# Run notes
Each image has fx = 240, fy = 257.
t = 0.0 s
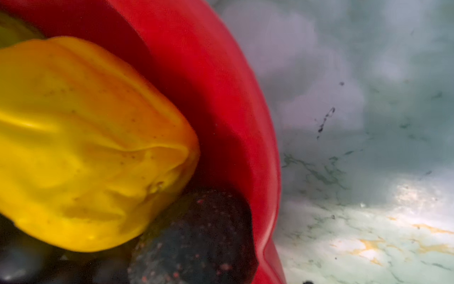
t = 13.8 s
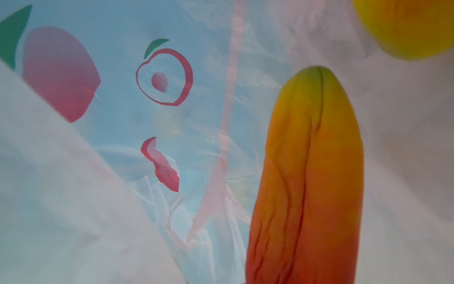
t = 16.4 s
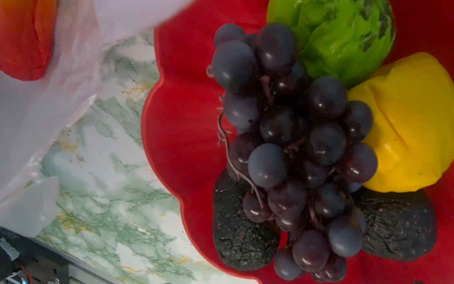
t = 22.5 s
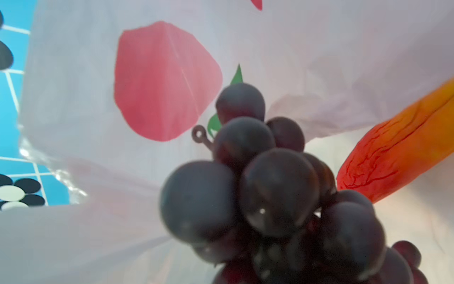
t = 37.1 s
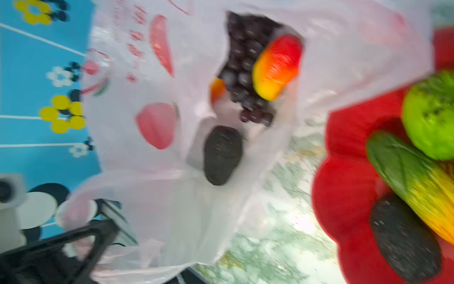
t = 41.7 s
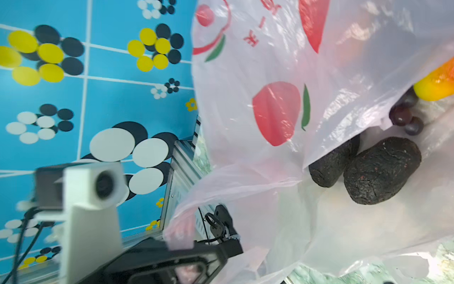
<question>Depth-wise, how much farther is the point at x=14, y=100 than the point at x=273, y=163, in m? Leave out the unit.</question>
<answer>0.247</answer>
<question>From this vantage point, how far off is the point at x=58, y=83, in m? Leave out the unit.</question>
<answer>0.481</answer>
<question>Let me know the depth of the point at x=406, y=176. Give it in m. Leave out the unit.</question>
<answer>0.192</answer>
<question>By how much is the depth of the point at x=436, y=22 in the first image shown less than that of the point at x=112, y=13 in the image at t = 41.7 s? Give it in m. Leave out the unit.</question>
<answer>0.401</answer>
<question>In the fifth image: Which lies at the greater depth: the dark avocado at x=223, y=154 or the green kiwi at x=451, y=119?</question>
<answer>dark avocado</answer>
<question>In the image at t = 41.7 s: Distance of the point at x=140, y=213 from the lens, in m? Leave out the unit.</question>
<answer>0.709</answer>
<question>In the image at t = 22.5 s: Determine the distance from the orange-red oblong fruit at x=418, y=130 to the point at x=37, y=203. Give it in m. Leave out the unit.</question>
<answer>0.666</answer>
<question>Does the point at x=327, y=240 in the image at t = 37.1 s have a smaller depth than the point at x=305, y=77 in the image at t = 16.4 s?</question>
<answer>no</answer>
